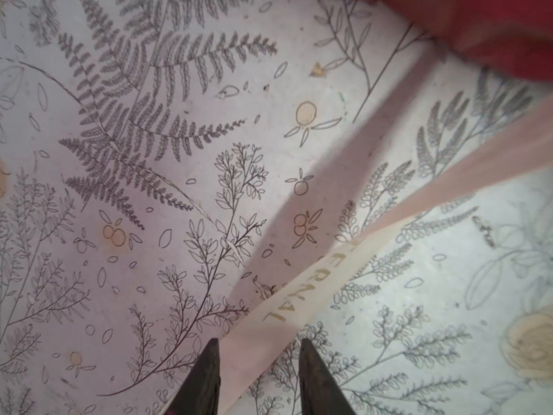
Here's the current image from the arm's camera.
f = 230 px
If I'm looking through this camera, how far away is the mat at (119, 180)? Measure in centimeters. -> approx. 11.0cm
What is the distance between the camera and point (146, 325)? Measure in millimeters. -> approx. 116mm
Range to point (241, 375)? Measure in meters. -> approx. 0.111m
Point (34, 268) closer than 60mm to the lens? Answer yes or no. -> no
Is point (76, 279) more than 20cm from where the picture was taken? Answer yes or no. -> no
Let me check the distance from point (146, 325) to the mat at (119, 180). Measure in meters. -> approx. 0.072m
